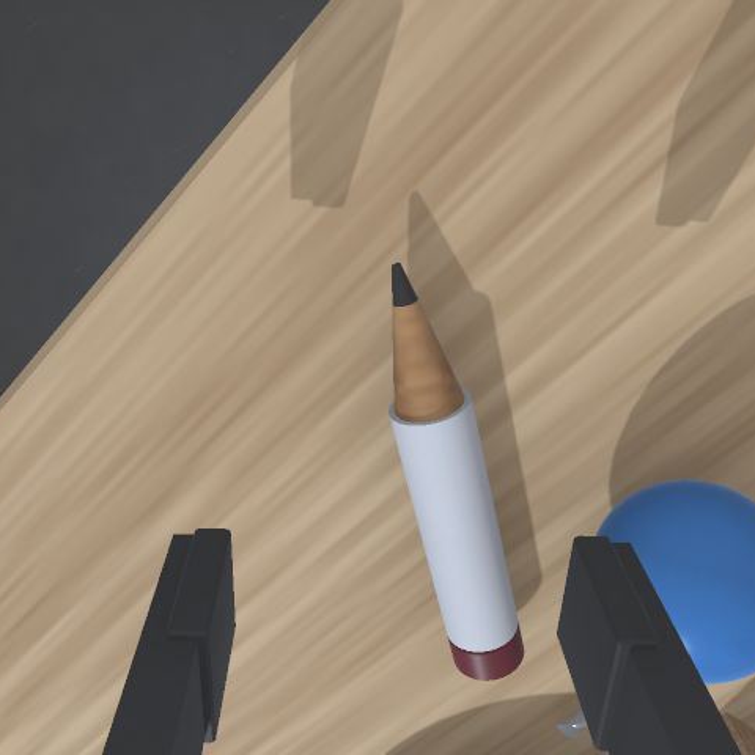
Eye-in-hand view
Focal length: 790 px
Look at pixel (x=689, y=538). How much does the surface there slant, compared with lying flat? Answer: roughly 64°
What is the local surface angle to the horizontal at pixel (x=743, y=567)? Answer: roughly 49°
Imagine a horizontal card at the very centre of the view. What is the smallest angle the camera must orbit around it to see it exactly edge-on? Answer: roughly 64°
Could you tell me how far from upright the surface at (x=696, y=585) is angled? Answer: roughly 51°
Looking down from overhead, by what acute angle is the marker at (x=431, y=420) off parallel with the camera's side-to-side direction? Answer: roughly 77°
